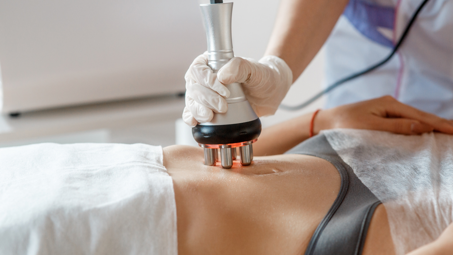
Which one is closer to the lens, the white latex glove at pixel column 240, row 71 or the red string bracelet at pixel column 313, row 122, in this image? white latex glove
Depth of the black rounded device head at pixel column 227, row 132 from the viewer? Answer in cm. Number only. 54.5
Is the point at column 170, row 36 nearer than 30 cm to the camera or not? no
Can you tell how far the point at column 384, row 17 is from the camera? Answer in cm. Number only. 90.8
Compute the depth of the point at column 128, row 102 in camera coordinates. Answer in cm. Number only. 92.1
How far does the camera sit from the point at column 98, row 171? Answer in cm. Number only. 55.0
